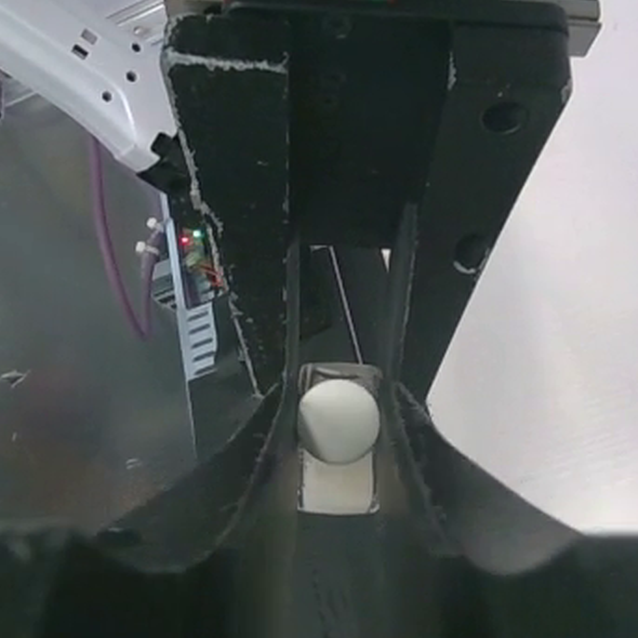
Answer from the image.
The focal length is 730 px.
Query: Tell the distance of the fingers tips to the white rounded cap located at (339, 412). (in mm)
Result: About 17 mm
